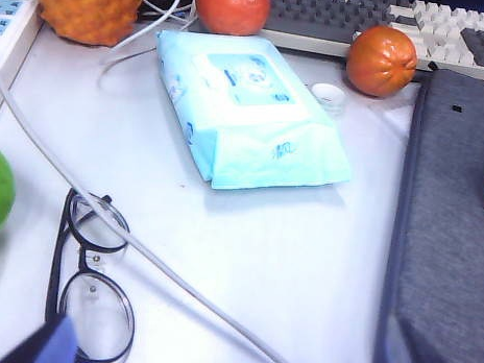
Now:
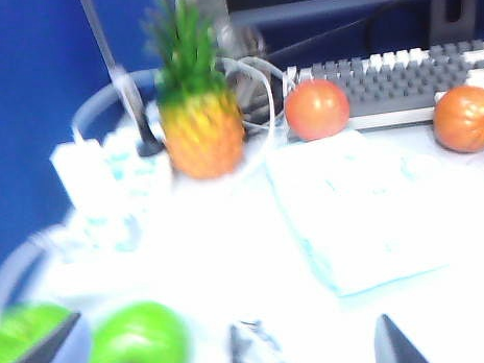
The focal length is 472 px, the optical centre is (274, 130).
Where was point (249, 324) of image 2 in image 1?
[97, 198]
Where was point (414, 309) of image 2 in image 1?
[289, 221]
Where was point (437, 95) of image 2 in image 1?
[356, 34]
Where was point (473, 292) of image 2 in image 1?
[351, 217]
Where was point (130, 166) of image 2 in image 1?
out of view
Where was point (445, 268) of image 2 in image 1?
[329, 190]
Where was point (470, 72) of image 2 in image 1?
[392, 24]
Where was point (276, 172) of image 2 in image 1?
[170, 51]
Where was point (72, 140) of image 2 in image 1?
out of view
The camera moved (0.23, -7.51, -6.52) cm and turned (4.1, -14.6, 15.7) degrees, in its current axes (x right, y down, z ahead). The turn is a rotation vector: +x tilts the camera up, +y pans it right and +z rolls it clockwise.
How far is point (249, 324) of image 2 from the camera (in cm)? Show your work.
In image 1: (97, 198)
Lens distortion: small
Without the rotation = (97, 198) rotated by (-4.1, 14.6, -15.7) degrees = (250, 256)
Shift in y = 256 - 324 = -68 px
Pixels from centre = 256 - 130 = 126 px
Depth = (focal length * move down - pixels from centre * move ahead) / shift = (472 * (-7.51) - 126 * (-6.52)) / (-68) = (-3544.72 - (-821.52)) / (-68) = -2723.2 / (-68) = 40.0 cm
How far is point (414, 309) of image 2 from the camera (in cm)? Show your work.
In image 1: (289, 221)
Lens distortion: small
Without the rotation = (289, 221) rotated by (-4.1, 14.6, -15.7) degrees = (444, 237)
Shift in y = 237 - 309 = -72 px
Pixels from centre = 237 - 130 = 107 px
Depth = (focal length * move down - pixels from centre * move ahead) / shift = (472 * (-7.51) - 107 * (-6.52)) / (-72) = (-3544.72 - (-697.64)) / (-72) = -2847.08 / (-72) = 39.5 cm
